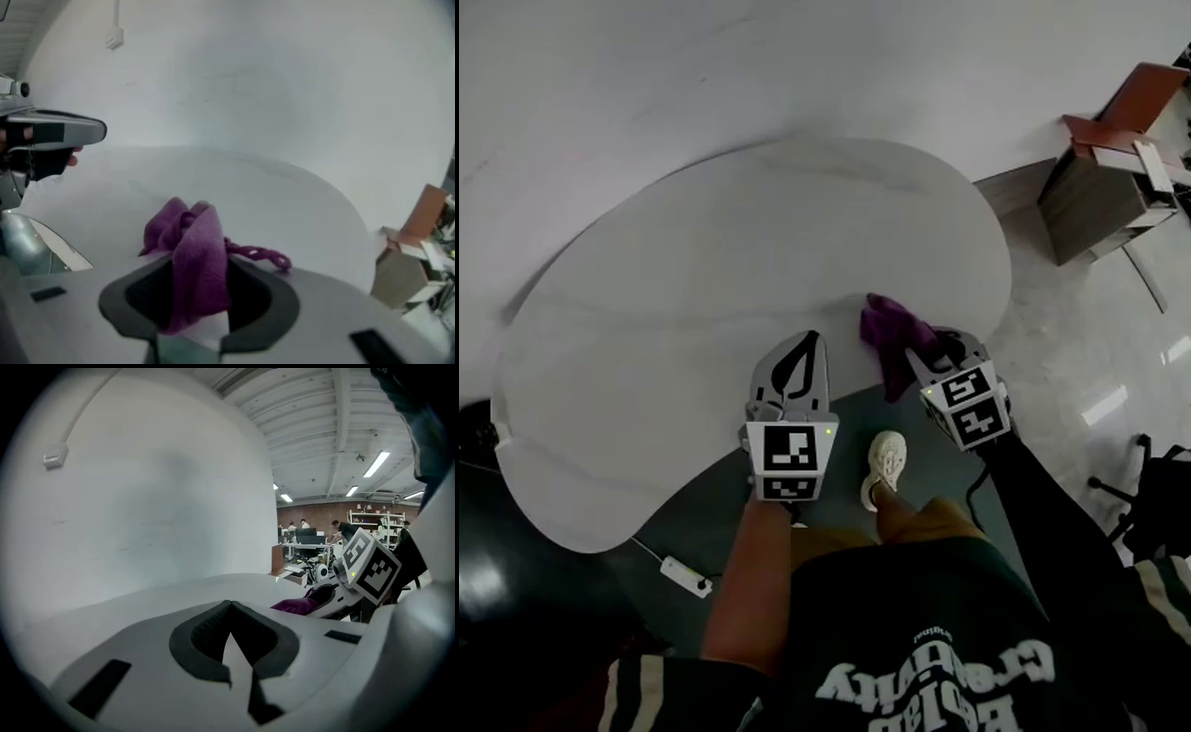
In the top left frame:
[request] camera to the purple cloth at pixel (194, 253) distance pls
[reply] 8.3 cm.
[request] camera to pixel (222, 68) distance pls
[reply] 41.0 cm.
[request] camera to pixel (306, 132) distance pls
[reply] 47.1 cm.
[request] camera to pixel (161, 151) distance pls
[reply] 49.9 cm.
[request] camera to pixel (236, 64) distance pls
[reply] 39.9 cm.
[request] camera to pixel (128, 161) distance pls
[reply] 40.9 cm.
